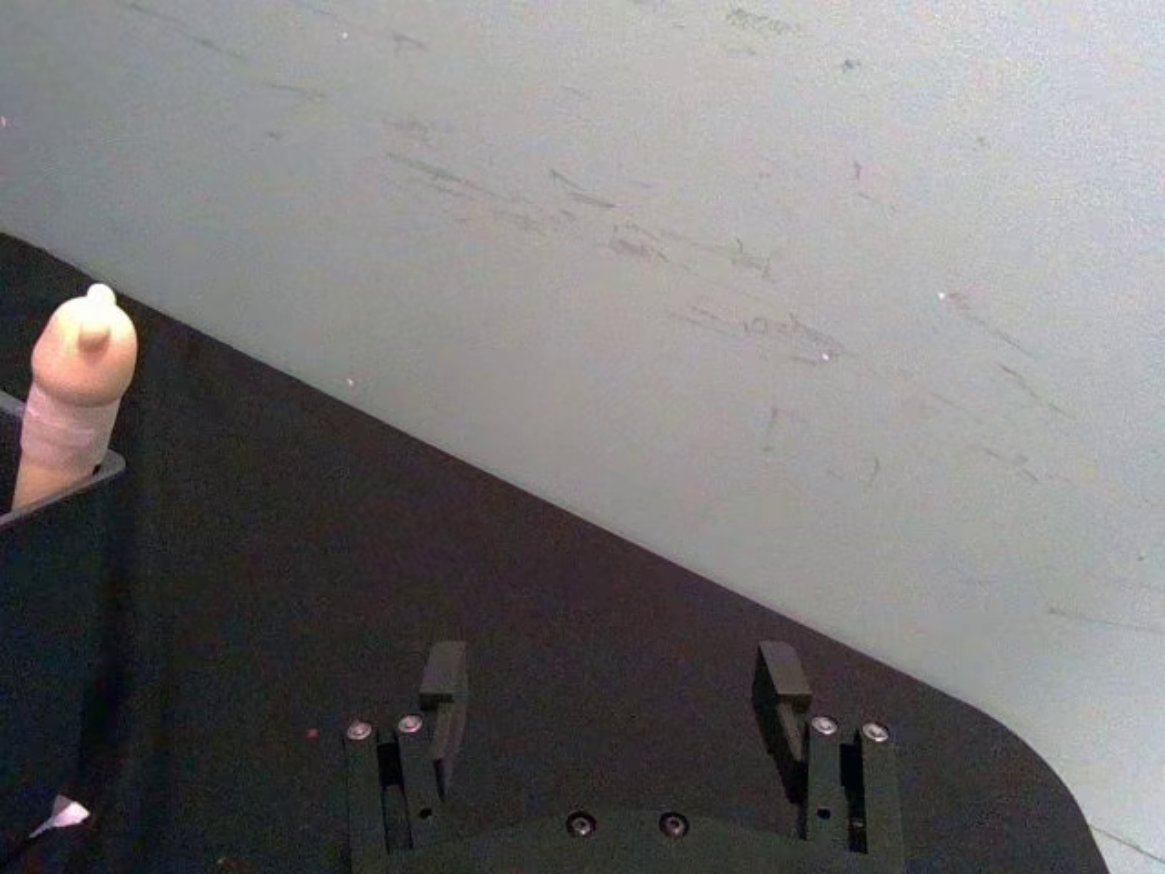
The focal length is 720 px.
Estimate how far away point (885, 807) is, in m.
0.12
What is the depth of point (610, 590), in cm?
39.4
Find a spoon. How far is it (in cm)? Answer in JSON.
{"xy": [73, 392], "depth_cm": 14.0}
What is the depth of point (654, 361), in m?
0.41
